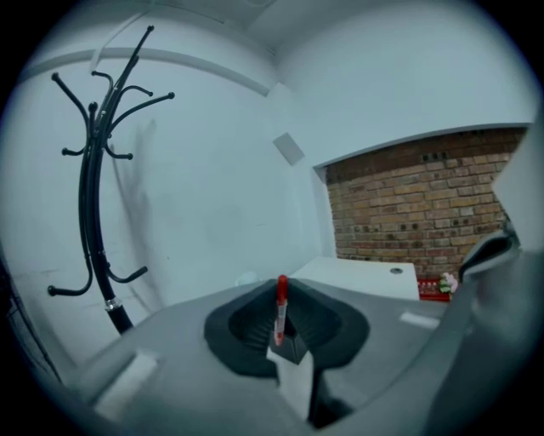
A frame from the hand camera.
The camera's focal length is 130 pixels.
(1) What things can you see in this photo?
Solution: Coat rack, red-capped pen or marker, white table, brick wall, gripper
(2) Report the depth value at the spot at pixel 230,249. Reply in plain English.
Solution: Looks like 56 cm.
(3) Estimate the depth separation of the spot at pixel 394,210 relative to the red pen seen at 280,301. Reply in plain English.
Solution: 53 cm behind.
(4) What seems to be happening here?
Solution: The gripper appears to be holding a pen or marker.
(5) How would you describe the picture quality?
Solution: Slightly soft, bluish, with fisheye distortion and dark corners
